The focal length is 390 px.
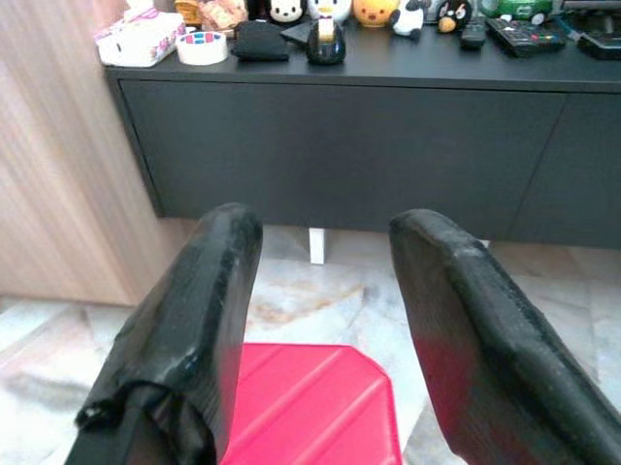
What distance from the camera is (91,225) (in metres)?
0.73

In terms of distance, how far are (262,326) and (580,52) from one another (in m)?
0.86

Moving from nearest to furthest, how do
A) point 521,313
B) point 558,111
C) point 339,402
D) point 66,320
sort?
point 521,313 < point 339,402 < point 558,111 < point 66,320

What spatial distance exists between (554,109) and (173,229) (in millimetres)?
857

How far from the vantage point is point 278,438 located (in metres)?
0.33

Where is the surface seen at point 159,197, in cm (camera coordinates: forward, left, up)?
(88.6, 33.1, 6.9)

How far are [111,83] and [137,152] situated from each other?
0.14m

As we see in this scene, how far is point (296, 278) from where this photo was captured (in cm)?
106.2

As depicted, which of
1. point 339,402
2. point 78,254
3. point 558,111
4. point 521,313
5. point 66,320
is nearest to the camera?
point 521,313

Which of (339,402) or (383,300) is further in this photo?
(383,300)

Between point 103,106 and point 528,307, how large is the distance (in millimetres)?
813

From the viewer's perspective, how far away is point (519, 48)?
708 millimetres

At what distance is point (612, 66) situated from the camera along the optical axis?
2.158 feet

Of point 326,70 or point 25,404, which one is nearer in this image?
point 326,70

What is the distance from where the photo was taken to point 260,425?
339mm

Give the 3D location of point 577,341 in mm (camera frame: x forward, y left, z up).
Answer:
(884, -619, -260)

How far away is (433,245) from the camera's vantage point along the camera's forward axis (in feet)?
0.24

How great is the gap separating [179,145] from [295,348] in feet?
1.77

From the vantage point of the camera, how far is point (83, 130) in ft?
2.23

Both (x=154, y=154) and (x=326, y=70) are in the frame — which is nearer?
(x=326, y=70)

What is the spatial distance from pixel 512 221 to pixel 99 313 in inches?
39.02

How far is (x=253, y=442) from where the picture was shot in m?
0.33

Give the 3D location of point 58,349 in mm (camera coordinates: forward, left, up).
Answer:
(918, 578, -285)
